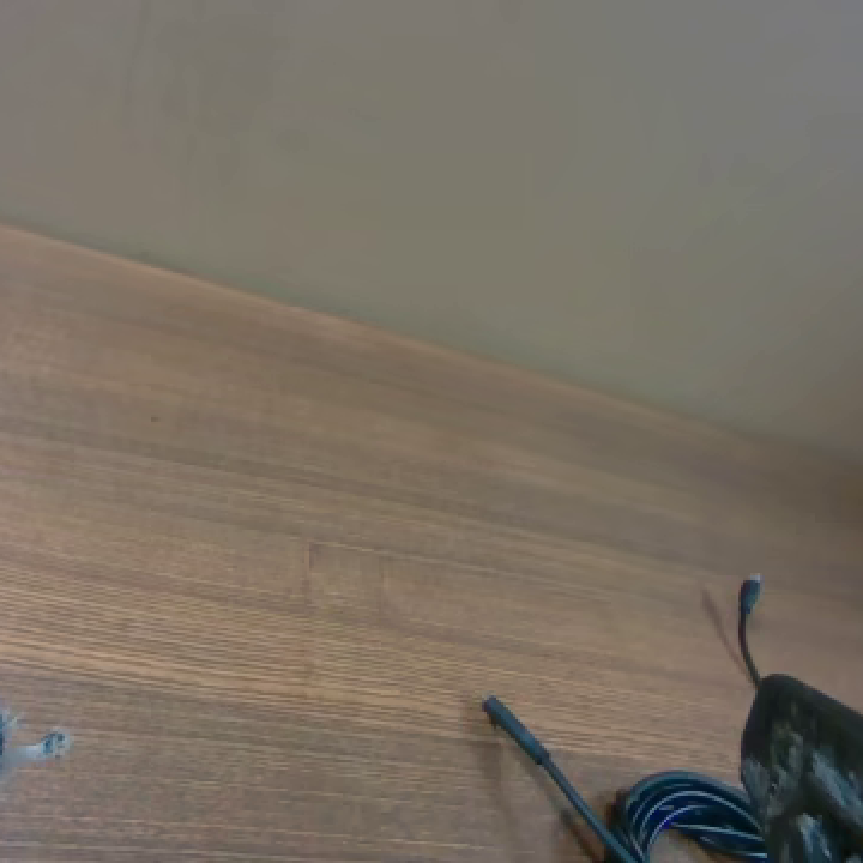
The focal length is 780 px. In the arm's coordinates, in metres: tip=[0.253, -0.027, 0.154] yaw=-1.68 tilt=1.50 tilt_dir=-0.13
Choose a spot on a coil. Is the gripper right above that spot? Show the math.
Coil: at (682, 811)
Where the gripper would land: below the picture
Gap right in the picture ≈ 0.182 m
Gap up in the picture ≈ 0.125 m
Picture right, in the arm's axes = (cos(yaw), sin(yaw)) = (cos(-1.68), sin(-1.68)) = (-0.109, -0.994)
Picture up, in the arm's axes = (-sin(yaw), cos(yaw)) = (0.994, -0.109)
Move = gap right * picture right + gap up * picture up = 0.182 * (-0.109, -0.994) + 0.125 * (0.994, -0.109) = (0.104, -0.195) m
Goal = tip + move = (0.253, -0.027) + (0.104, -0.195) = (0.357, -0.222) m
Distance to move = sqrt(0.104^2 + (-0.195)^2) = 0.221 m
Lined up (within 0.02 m)? 0.221 >= 0.02, so no
